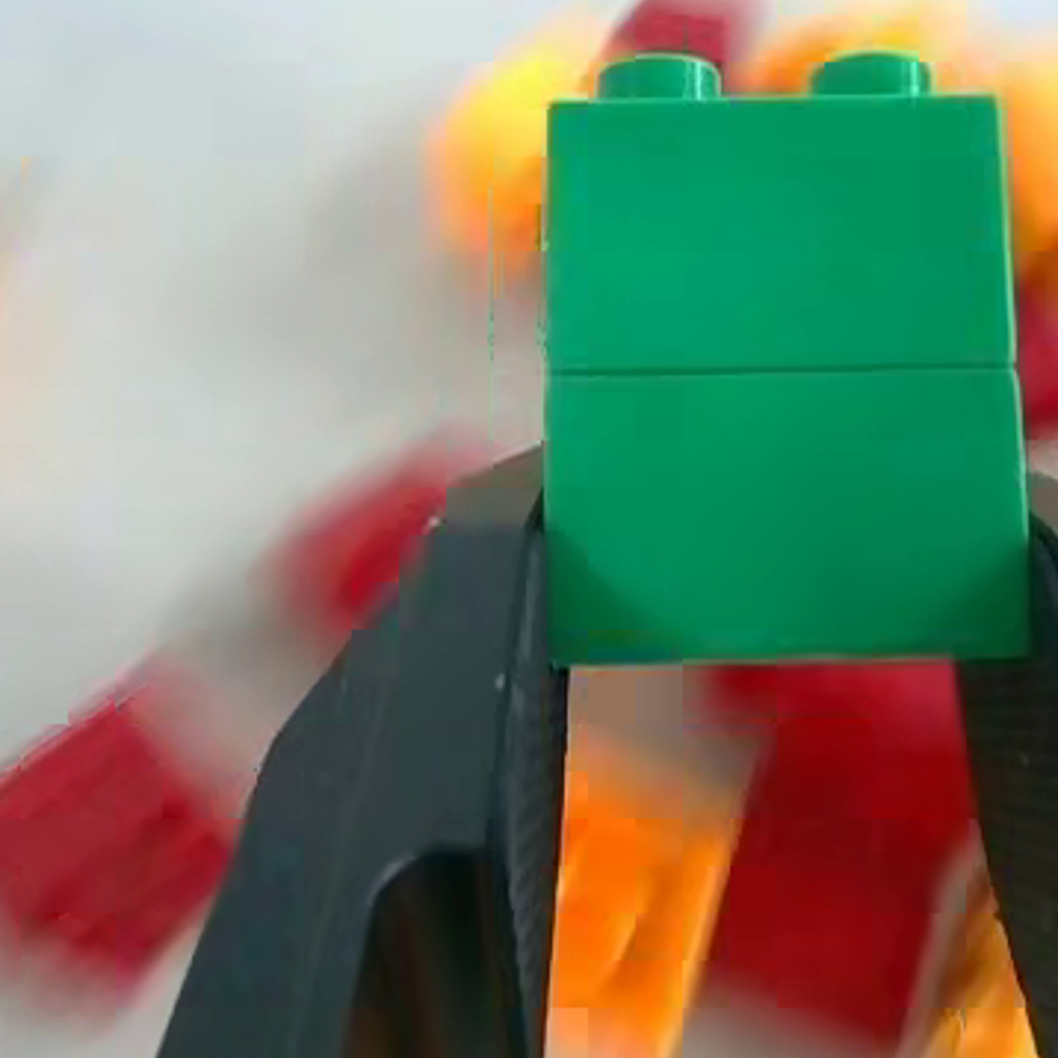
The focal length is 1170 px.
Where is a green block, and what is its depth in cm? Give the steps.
Pixel: (787, 379)
Edges: (548, 520), (1024, 510)
Apparent size = sqrt((1024 - 548)**2 + (520 - 510)**2) = 476 px
Physical size ~ 3.2 cm
Depth = focal length * physical size / apparent size = 1170 * 3.2 / 476 = 7.9 cm
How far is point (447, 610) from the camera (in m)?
0.069
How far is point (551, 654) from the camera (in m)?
0.078
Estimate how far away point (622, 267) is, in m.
0.083
